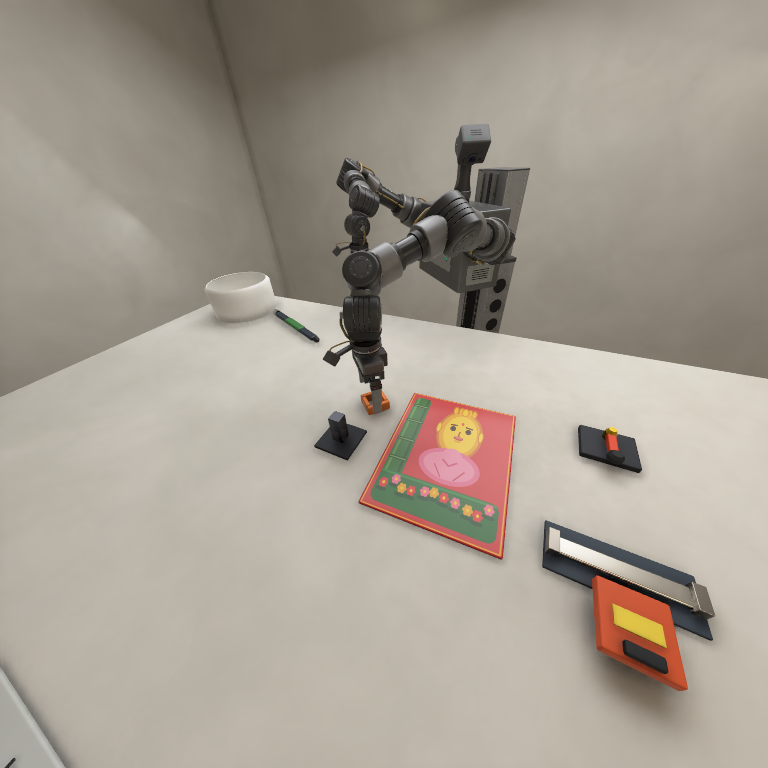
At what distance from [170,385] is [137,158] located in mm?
1863

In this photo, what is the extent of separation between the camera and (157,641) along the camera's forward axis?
1.294ft

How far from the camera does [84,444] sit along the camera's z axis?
0.689 meters

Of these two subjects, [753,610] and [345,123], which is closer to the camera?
[753,610]

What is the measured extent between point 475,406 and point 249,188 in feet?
9.199

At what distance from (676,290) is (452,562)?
86.71 inches

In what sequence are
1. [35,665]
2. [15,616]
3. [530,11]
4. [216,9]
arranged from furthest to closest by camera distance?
[216,9], [530,11], [15,616], [35,665]

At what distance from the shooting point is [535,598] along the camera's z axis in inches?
16.21

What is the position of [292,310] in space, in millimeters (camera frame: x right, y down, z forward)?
(-406, -326, 1254)

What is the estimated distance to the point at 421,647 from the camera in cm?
37.7

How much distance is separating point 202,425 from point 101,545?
0.943ft

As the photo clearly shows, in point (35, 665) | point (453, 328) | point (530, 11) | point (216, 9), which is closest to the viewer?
point (35, 665)

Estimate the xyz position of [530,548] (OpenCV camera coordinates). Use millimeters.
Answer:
(240, 270, 463)

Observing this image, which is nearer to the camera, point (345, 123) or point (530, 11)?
point (530, 11)

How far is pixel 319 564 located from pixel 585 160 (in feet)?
7.231

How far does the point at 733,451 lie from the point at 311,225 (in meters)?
2.797

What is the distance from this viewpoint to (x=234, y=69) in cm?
203.2

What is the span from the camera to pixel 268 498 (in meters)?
0.555

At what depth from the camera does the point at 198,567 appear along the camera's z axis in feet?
1.525

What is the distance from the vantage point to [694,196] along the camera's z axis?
143.8cm

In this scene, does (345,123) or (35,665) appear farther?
(345,123)

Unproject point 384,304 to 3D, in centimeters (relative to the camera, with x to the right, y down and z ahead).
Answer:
(0.5, -74.0, 262.7)

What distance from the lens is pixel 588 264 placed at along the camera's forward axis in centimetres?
178.8
